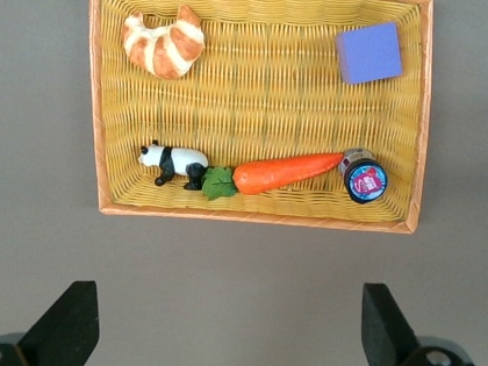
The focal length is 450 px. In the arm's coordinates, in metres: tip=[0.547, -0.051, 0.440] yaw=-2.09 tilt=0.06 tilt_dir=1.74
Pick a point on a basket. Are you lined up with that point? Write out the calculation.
Basket: at (266, 94)
Going straight down, the gripper lands at: (266, 145)
Offset right in the image ≈ 0.001 m
Offset up in the image ≈ 0.066 m
Image right, in the arm's axes = (cos(yaw), sin(yaw)) = (cos(-2.09), sin(-2.09)) = (-0.496, -0.868)
Image up, in the arm's axes = (-sin(yaw), cos(yaw)) = (0.868, -0.496)
Move = offset right · image right + offset up · image up = 0.001 · (-0.496, -0.868) + 0.066 · (0.868, -0.496) = (0.057, -0.034) m
Target = tip + move = (0.547, -0.051) + (0.057, -0.034) = (0.604, -0.085) m
Length of the move = √(0.057² + (-0.034)²) = 0.066 m
Lined up (within 0.02 m)? 0.066 ≥ 0.02, so no
